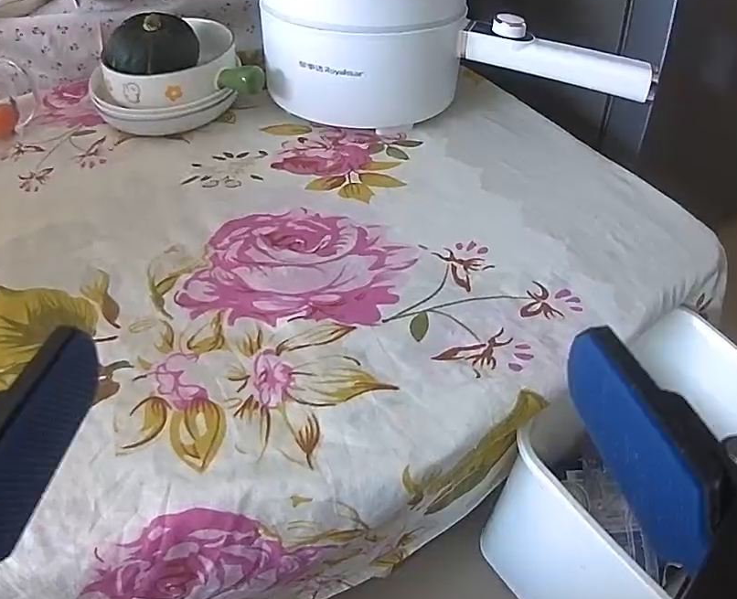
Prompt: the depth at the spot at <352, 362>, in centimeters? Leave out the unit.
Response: 36.2

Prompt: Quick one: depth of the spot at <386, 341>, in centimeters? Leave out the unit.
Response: 37.4

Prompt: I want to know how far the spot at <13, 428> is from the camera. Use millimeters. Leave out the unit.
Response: 77

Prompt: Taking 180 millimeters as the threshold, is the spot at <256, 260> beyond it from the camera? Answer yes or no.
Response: Yes.

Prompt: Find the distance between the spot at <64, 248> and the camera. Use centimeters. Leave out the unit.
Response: 42.1

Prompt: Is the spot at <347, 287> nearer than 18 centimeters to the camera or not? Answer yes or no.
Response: No.

